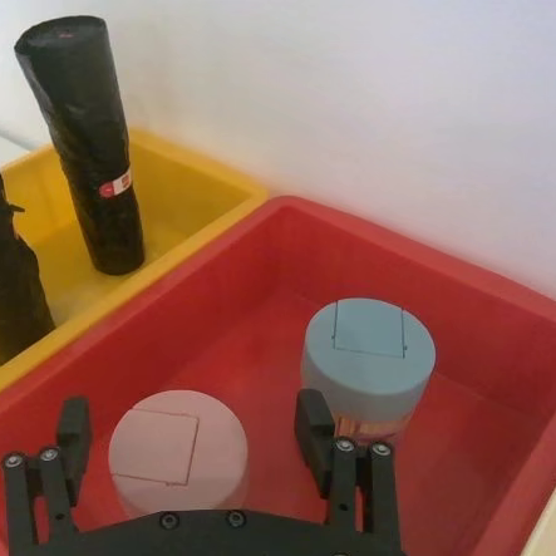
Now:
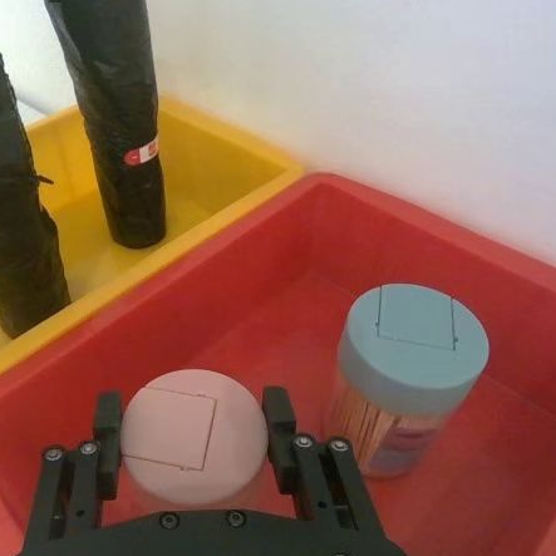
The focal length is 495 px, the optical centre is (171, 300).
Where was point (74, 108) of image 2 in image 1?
[50, 146]
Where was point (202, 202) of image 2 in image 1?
[178, 227]
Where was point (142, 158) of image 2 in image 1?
[116, 190]
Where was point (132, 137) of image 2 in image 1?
[105, 171]
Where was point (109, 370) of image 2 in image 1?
[90, 393]
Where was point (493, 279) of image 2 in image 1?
[446, 288]
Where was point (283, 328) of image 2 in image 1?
[257, 344]
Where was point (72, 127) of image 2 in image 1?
[49, 163]
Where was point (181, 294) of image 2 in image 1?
[155, 317]
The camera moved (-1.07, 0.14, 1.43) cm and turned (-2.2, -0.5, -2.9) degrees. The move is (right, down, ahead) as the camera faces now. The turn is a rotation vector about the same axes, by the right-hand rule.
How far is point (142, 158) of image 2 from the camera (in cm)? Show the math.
Match in image 1: (116, 190)
Lens distortion: small
Corrected for the turn = (116, 190) rotated by (2.2, 0.5, 2.9) degrees = (126, 167)
Shift in x = 126 - 142 = -16 px
Pixels from centre = 126 - 171 = -45 px
Depth = (focal length × move right - pixels from centre × move ahead) / shift = (495 × (-1.07) - (-45) × 1.43) / (-16) = (-529.65 - (-64.35)) / (-16) = -465.3 / (-16) = 29.1 cm
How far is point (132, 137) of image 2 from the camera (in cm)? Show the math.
Match in image 1: (105, 171)
Lens distortion: small
Corrected for the turn = (105, 171) rotated by (2.2, 0.5, 2.9) degrees = (116, 148)
Shift in x = 116 - 132 = -16 px
Pixels from centre = 116 - 171 = -55 px
Depth = (focal length × move right - pixels from centre × move ahead) / shift = (495 × (-1.07) - (-55) × 1.43) / (-16) = (-529.65 - (-78.65)) / (-16) = -451 / (-16) = 28.2 cm
